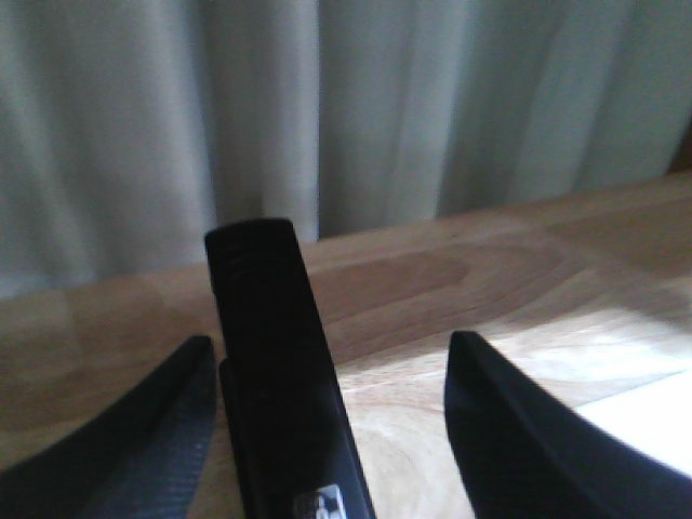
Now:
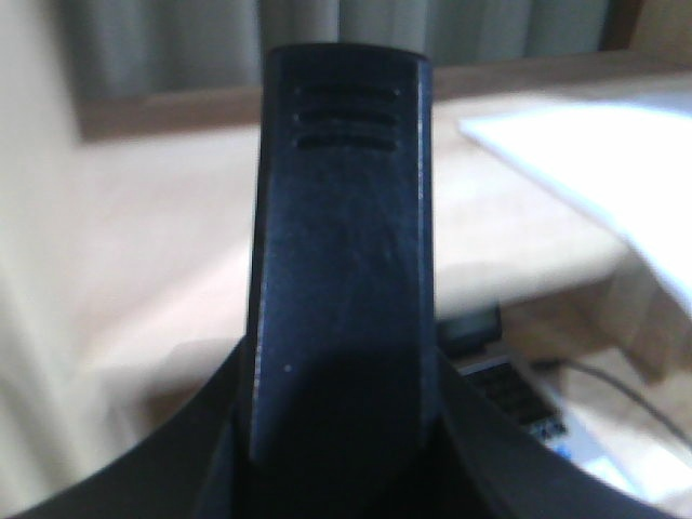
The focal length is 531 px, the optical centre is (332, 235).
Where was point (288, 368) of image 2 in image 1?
moved
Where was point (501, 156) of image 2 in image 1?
out of view
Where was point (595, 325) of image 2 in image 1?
hidden
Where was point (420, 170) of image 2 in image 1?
moved
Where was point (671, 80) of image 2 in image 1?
out of view
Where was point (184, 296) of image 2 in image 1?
out of view
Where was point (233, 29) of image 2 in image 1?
[150, 131]
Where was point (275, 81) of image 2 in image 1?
moved
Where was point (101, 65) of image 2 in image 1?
out of view
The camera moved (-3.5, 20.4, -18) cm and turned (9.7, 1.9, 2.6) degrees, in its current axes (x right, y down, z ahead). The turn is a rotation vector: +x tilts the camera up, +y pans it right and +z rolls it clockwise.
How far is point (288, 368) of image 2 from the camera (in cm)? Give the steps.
In image 1: it moved, so can't triangulate
Depth ≈ 8.5 cm
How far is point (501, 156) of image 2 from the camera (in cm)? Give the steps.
In image 1: out of view, so can't triangulate
Depth ≈ 35.1 cm
